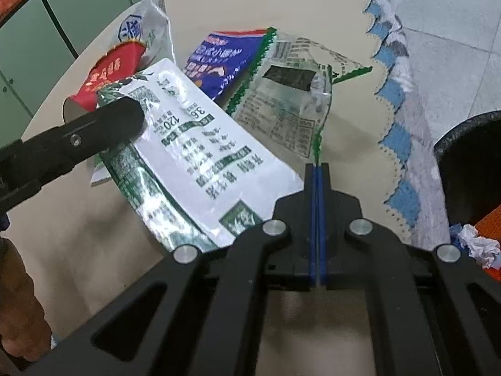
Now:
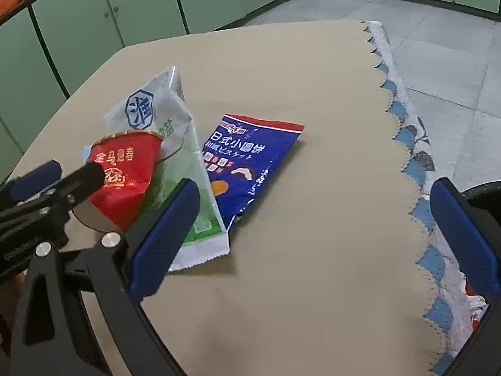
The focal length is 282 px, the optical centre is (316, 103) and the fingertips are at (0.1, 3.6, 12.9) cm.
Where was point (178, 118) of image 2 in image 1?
[159, 25]
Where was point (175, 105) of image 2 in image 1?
[156, 15]
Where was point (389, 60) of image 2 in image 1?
out of view
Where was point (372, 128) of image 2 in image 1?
[347, 26]
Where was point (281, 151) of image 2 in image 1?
[254, 51]
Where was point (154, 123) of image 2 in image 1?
[141, 36]
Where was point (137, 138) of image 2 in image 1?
[123, 48]
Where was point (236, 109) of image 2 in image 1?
[222, 27]
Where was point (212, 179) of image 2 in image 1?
[191, 81]
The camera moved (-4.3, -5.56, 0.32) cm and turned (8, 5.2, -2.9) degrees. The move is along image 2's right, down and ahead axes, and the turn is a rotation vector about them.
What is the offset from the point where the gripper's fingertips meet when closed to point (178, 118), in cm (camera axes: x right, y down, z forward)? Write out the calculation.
Match in image 1: (159, 25)
Lens distortion: too large to triangulate
Estimated depth ≈ 19.3 cm
Right of the camera ≈ -10.3 cm
Down from the camera ≈ 1.1 cm
Offset = (right, down, depth) - fingertips = (-10.3, 1.1, 19.3) - (0.1, 3.6, 12.9) = (-10.4, -2.5, 6.4) cm
If I closed now, would that point be between the fingertips? no
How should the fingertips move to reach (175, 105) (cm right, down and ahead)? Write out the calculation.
Match in image 1: (156, 15)
Lens distortion: too large to triangulate
Estimated depth ≈ 19.4 cm
Right of the camera ≈ -10.7 cm
Down from the camera ≈ 0.2 cm
Offset = (right, down, depth) - fingertips = (-10.7, 0.2, 19.4) - (0.1, 3.6, 12.9) = (-10.8, -3.4, 6.5) cm
If I closed now, would that point be between the fingertips? no
